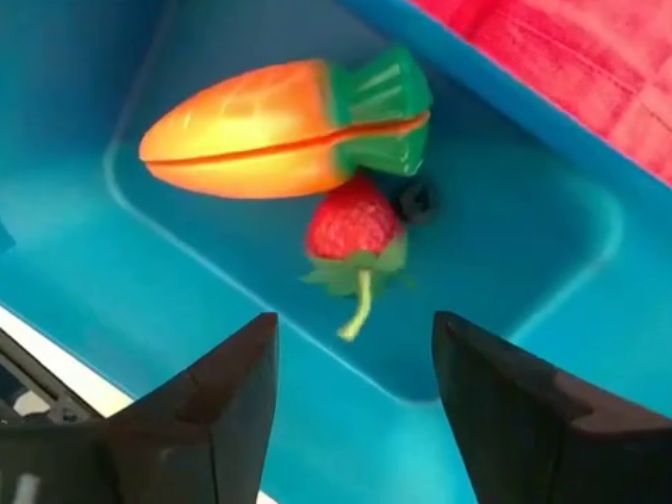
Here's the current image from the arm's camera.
the single tupperware at [44, 182] depth value:
15.4 cm
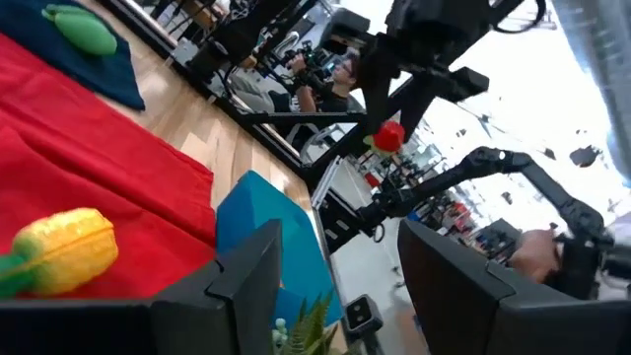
the surface at [81, 189] depth value:
26.5 cm
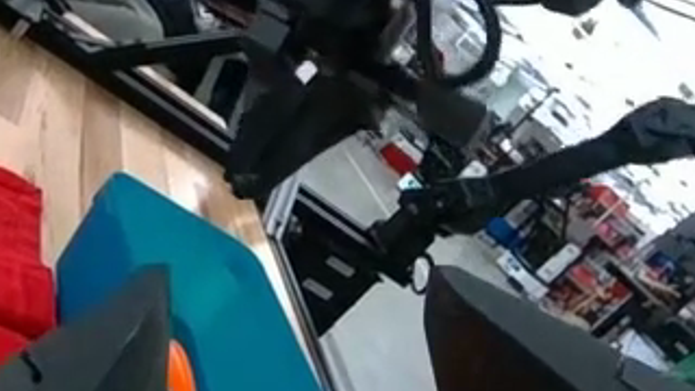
the teal tupperware at [200, 294] depth value:
47.8 cm
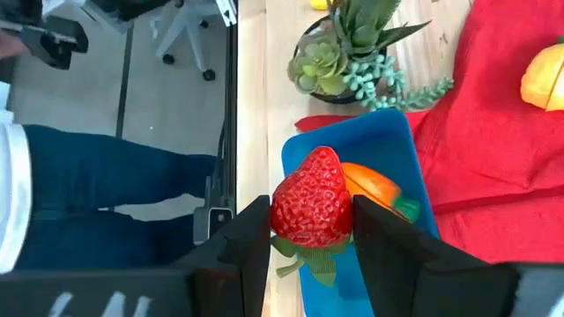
the red strawberry at [310, 201] depth value:
9.3 cm
